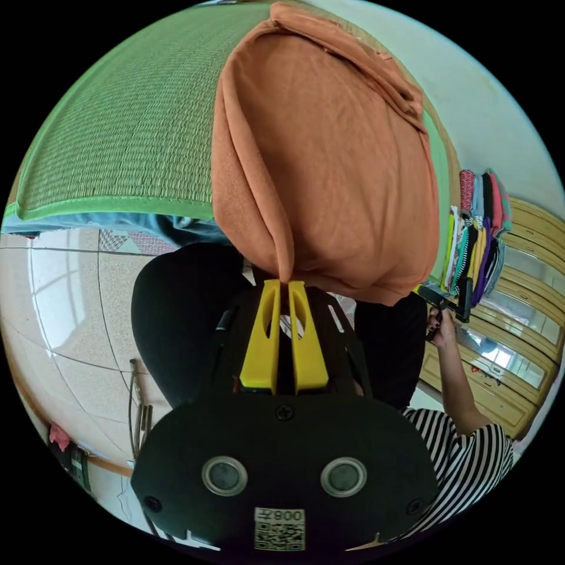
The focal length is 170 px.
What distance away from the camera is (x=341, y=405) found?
0.156 ft

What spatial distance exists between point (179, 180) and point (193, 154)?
26 mm

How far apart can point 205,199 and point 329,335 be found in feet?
0.417

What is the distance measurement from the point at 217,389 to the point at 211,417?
0.046 feet

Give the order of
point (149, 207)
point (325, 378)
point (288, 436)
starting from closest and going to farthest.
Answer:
point (288, 436), point (325, 378), point (149, 207)

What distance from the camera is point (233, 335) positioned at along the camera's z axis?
79 mm

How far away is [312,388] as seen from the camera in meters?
0.061

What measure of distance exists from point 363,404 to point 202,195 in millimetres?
157

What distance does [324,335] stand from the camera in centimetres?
8.1

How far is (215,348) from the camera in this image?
73 mm

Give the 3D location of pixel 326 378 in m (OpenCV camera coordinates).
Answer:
(0.017, 0.038, 0.062)

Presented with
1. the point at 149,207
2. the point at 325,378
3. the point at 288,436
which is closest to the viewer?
the point at 288,436

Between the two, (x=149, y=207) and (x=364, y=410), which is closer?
(x=364, y=410)

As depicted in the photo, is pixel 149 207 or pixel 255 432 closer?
pixel 255 432

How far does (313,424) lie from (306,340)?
4.0 cm

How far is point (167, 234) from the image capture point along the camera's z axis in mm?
153

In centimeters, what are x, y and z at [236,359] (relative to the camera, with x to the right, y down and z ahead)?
(-2.2, 3.2, 6.9)

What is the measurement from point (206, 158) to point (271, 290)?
4.61 inches

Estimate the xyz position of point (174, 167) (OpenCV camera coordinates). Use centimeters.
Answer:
(-8.6, -9.4, 9.0)

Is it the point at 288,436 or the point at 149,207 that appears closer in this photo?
the point at 288,436

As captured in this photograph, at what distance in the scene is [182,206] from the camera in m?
0.102

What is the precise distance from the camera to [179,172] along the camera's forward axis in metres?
0.093

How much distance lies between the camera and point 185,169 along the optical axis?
0.308ft
